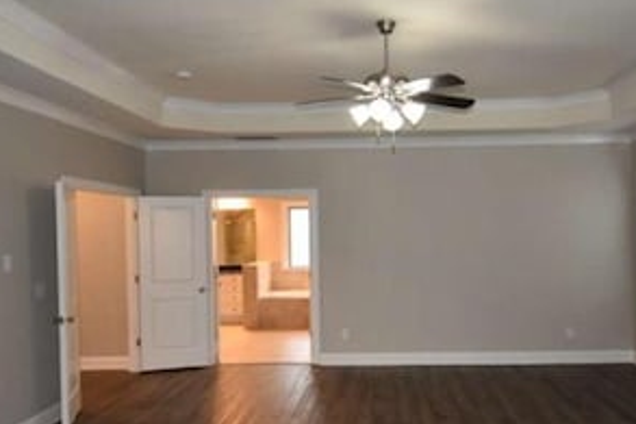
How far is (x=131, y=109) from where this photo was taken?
530 centimetres

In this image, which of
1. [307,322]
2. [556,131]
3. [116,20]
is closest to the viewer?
[116,20]

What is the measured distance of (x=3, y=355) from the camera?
4480mm

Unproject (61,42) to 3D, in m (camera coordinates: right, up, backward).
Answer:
(-1.66, 1.11, -4.20)

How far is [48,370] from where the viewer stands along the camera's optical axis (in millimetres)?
5069

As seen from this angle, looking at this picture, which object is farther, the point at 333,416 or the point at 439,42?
the point at 333,416

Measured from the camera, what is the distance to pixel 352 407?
511cm

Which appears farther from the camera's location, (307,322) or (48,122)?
(307,322)

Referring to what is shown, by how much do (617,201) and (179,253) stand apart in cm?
487

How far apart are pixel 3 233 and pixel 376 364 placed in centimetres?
393

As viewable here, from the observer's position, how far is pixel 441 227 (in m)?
6.63

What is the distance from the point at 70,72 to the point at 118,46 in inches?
14.5

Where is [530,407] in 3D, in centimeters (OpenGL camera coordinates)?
(183, -167, -488)

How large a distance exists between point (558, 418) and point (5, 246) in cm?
438

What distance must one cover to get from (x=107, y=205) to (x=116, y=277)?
31.7 inches

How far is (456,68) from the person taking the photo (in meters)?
4.83

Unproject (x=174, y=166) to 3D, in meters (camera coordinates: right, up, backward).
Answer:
(-1.59, 0.50, -7.04)

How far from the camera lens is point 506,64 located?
4.71 meters

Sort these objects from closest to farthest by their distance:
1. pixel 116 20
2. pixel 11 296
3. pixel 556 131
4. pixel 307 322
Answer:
pixel 116 20 → pixel 11 296 → pixel 556 131 → pixel 307 322

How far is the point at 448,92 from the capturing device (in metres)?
5.67

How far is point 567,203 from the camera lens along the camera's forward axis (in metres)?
6.42

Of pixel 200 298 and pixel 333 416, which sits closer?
pixel 333 416

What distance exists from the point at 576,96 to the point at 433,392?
3.23 metres
